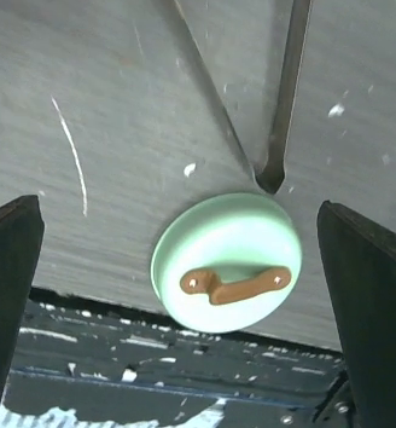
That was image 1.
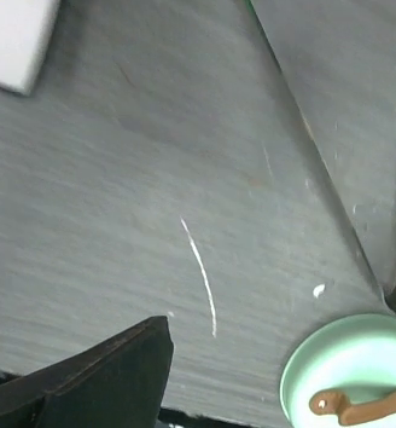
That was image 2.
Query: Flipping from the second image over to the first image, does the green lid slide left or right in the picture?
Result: left
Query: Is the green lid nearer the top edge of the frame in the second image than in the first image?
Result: no
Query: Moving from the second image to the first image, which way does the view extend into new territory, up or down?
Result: down
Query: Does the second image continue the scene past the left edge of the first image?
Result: yes
